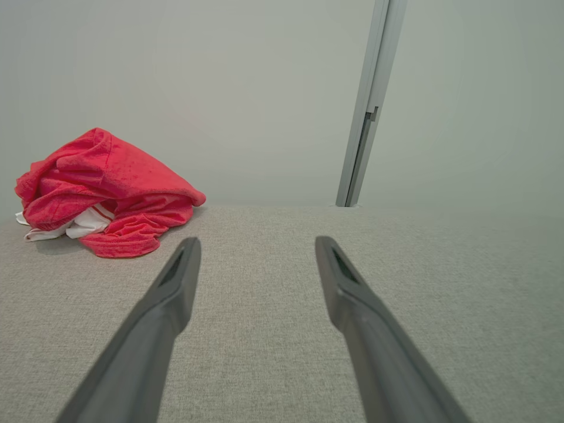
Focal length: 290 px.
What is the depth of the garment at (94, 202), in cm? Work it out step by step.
Physical size ≈ 16.3 cm
Endpoints: (39, 161), (157, 248)
Apparent size = sqrt((157 - 39)^2 + (248 - 161)^2) = 147 px
Depth = focal length * physical size / apparent size = 290 * 16.3 / 147 = 32.2 cm
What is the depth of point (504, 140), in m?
0.764
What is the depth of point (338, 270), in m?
0.086
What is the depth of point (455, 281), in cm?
31.8
